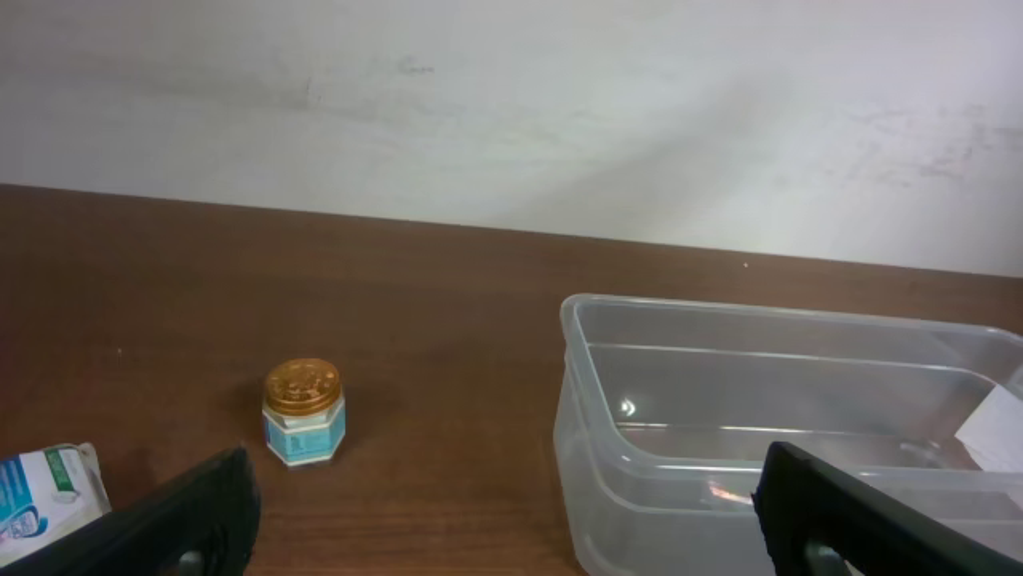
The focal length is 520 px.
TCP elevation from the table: 173 mm
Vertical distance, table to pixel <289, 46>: 176 mm
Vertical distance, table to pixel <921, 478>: 93 mm
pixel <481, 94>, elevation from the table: 153 mm
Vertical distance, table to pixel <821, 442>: 0 mm
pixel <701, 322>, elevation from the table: 89 mm
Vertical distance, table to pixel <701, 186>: 80 mm
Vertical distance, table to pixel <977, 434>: 50 mm
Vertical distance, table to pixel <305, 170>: 49 mm
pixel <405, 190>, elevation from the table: 37 mm
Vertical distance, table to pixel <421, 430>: 0 mm
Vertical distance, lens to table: 249 mm
